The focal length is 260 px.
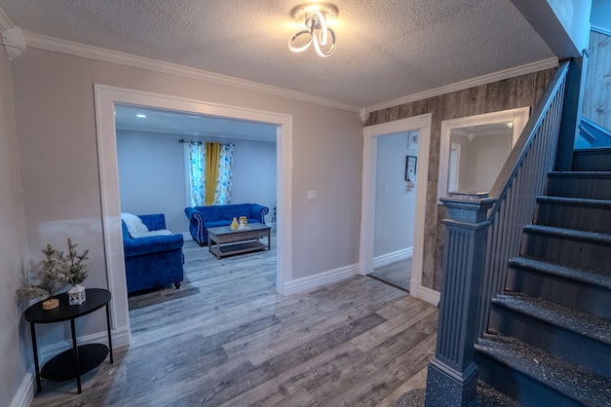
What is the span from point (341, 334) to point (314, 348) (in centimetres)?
32

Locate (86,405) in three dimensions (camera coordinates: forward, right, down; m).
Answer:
(1.60, -1.36, 1.25)

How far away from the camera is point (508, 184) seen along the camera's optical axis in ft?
4.52

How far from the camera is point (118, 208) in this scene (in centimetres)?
212

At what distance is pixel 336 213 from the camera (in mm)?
3432

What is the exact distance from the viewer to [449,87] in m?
2.59

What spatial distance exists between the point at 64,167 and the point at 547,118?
11.2ft

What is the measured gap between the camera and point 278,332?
2374 mm

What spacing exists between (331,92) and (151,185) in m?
4.50

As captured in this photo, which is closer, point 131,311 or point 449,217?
point 449,217

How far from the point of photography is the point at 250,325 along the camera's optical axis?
2.48 meters

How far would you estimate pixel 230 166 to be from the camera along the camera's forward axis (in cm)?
628

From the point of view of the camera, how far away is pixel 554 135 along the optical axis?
202 centimetres

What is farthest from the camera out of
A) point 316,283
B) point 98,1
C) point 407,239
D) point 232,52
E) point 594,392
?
point 407,239

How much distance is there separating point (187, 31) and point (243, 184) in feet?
16.6

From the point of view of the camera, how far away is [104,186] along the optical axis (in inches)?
79.3

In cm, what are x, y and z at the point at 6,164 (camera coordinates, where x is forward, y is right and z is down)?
(158, -181, -24)

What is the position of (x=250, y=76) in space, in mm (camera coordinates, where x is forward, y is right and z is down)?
(2433, -510, -1187)

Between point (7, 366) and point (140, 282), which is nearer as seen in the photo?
point (7, 366)

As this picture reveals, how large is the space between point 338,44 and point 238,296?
2748 mm

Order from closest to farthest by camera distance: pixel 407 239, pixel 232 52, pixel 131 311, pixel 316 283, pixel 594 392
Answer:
1. pixel 594 392
2. pixel 232 52
3. pixel 131 311
4. pixel 316 283
5. pixel 407 239

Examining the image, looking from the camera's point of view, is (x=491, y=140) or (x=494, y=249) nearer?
(x=494, y=249)

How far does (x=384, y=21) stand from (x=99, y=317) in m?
2.98
